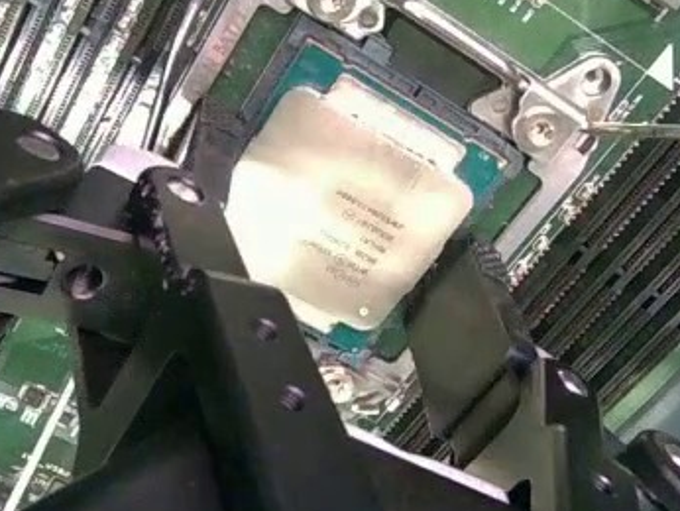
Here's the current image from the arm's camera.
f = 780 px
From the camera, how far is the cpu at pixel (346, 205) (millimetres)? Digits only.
152
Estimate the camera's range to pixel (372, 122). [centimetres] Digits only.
14.5
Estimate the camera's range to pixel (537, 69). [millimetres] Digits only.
150
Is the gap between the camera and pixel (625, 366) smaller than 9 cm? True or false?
False
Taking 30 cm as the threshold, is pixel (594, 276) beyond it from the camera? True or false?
False
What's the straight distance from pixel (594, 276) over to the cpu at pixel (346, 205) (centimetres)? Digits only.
5.8
